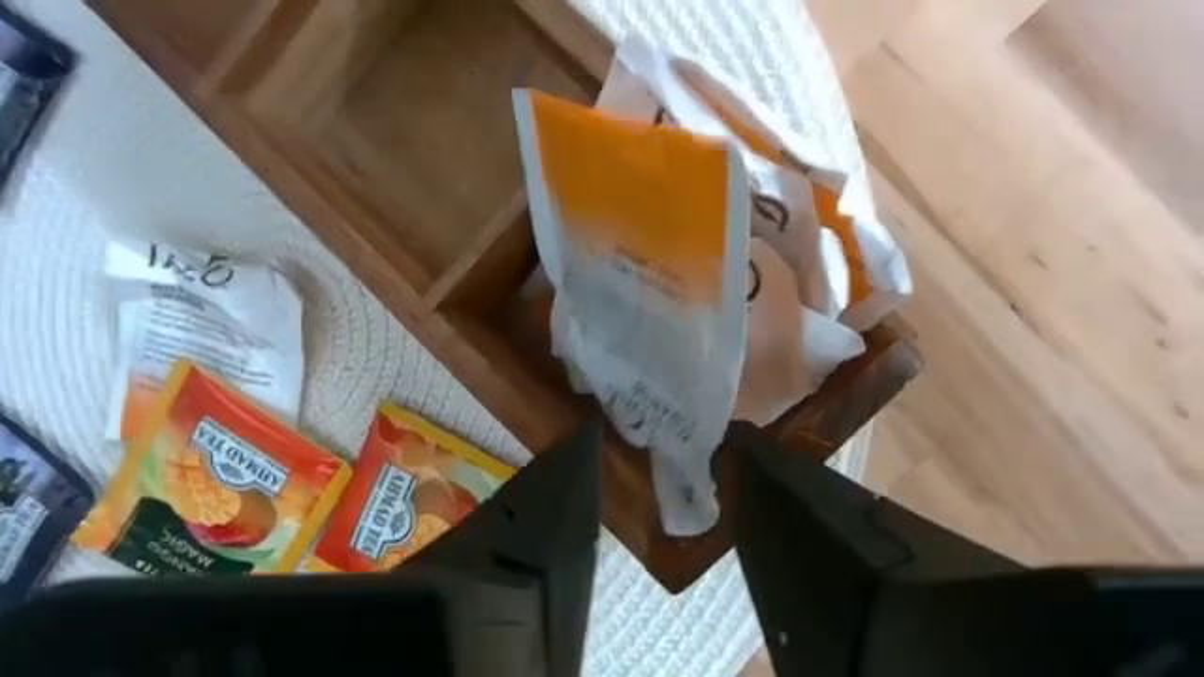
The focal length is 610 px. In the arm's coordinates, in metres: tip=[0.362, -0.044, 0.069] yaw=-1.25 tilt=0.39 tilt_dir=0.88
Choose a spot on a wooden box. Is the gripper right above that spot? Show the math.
Wooden box: at (348, 91)
Where the gripper would land: (674, 441)
Offset right in the image ≈ -0.103 m
Offset up in the image ≈ 0.088 m
Image right, in the arm's axes = (cos(yaw), sin(yaw)) = (cos(-1.25), sin(-1.25)) = (0.315, -0.949)
Image up, in the arm's axes = (-sin(yaw), cos(yaw)) = (0.949, 0.315)
Move = offset right · image right + offset up · image up = -0.103 · (0.315, -0.949) + 0.088 · (0.949, 0.315) = (0.051, 0.125) m
Target = tip + move = (0.362, -0.044) + (0.051, 0.125) = (0.413, 0.081) m
Distance to move = √(0.051² + 0.125²) = 0.135 m
Lined up (within 0.02 m)? 0.135 ≥ 0.02, so no
